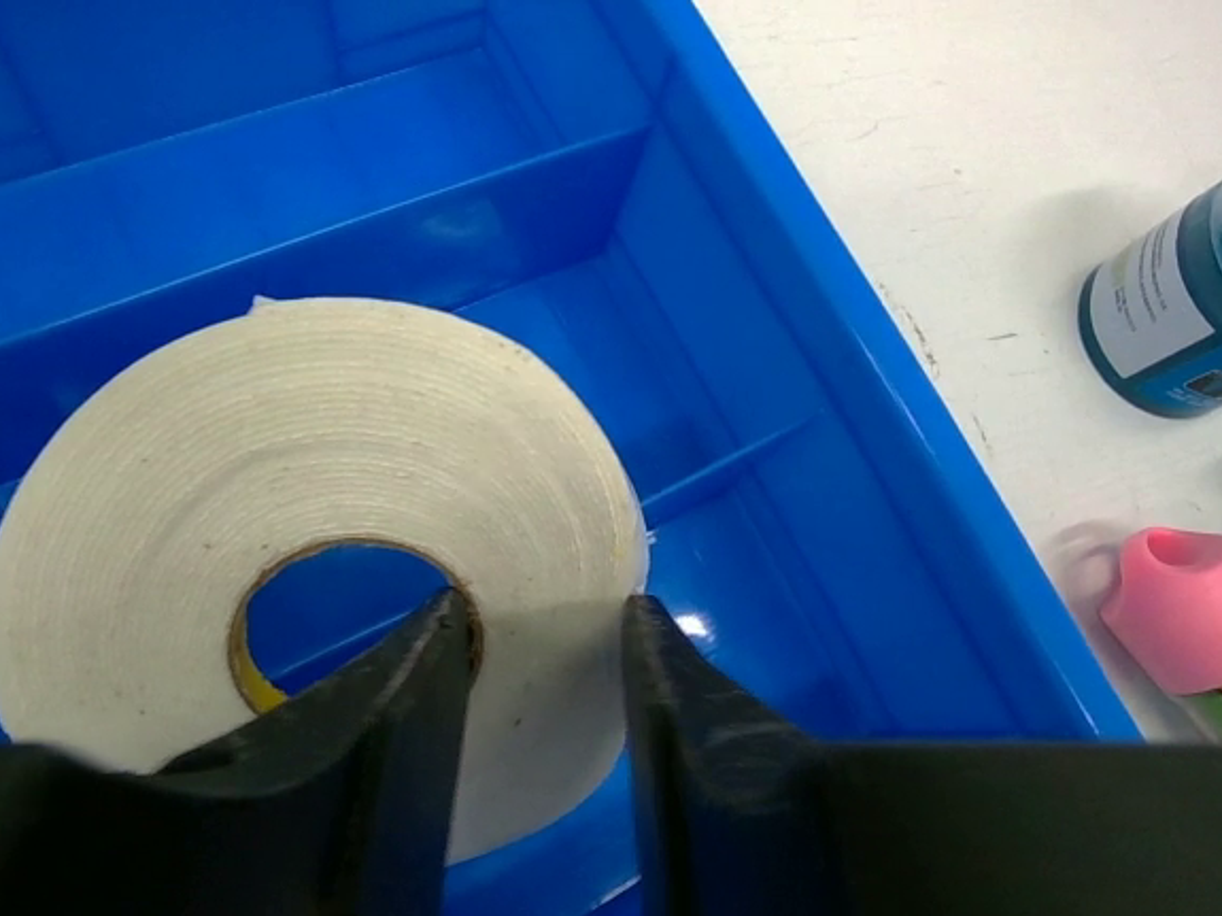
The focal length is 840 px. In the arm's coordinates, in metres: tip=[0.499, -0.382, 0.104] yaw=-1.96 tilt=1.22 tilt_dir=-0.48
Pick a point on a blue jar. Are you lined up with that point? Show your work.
Blue jar: at (1176, 313)
Spot straight below the gripper: (546, 612)
Gap right in the image ≈ 0.203 m
Gap up in the image ≈ 0.110 m
Image right, in the arm's axes = (cos(yaw), sin(yaw)) = (cos(-1.96), sin(-1.96)) = (-0.379, -0.925)
Image up, in the arm's axes = (-sin(yaw), cos(yaw)) = (0.925, -0.379)
Move = gap right · image right + gap up · image up = 0.203 · (-0.379, -0.925) + 0.110 · (0.925, -0.379) = (0.025, -0.229) m
Target = tip + move = (0.499, -0.382) + (0.025, -0.229) = (0.524, -0.611) m
Length of the move = √(0.025² + (-0.229)²) = 0.230 m
Lined up (within 0.02 m)? 0.230 ≥ 0.02, so no
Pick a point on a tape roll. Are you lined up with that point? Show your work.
Tape roll: at (298, 426)
Spot straight below the gripper: (546, 612)
Gap right in the image ≈ -0.043 m
Gap up in the image ≈ 0.024 m
Image right, in the arm's axes = (cos(yaw), sin(yaw)) = (cos(-1.96), sin(-1.96)) = (-0.379, -0.925)
Image up, in the arm's axes = (-sin(yaw), cos(yaw)) = (0.925, -0.379)
Move = gap right · image right + gap up · image up = -0.043 · (-0.379, -0.925) + 0.024 · (0.925, -0.379) = (0.038, 0.031) m
Target = tip + move = (0.499, -0.382) + (0.038, 0.031) = (0.537, -0.351) m
Length of the move = √(0.038² + 0.031²) = 0.049 m
Lined up (within 0.02 m)? 0.049 ≥ 0.02, so no
